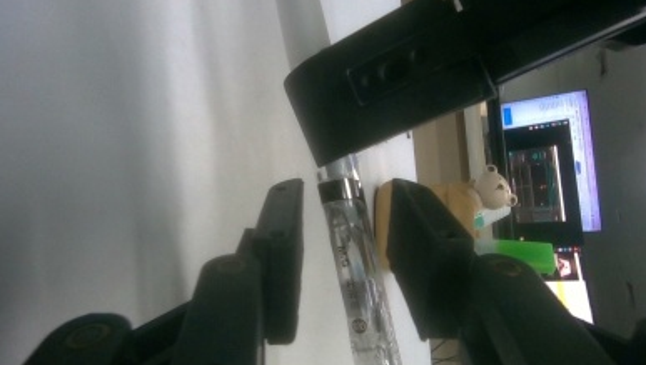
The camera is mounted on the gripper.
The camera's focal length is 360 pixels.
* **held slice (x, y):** not in this picture
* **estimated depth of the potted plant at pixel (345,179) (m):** potted plant not visible
* **lit monitor position in the image:** (555,162)
